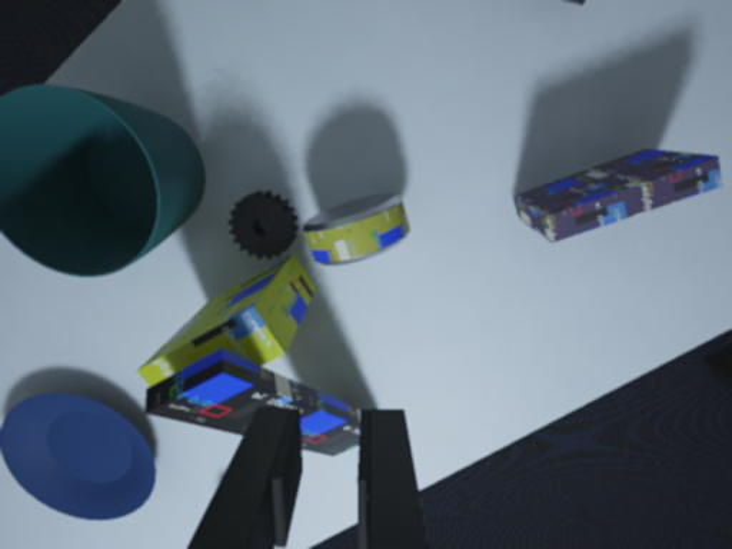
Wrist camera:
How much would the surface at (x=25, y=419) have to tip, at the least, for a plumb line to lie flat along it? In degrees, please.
59°
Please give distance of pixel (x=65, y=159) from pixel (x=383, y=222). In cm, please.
28 centimeters
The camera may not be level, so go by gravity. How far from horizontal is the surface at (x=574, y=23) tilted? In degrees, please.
0°
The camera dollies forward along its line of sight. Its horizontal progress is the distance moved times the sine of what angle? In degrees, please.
20°
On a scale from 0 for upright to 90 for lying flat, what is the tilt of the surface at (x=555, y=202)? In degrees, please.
0°
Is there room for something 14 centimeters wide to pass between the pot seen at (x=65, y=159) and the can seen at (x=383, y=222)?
no
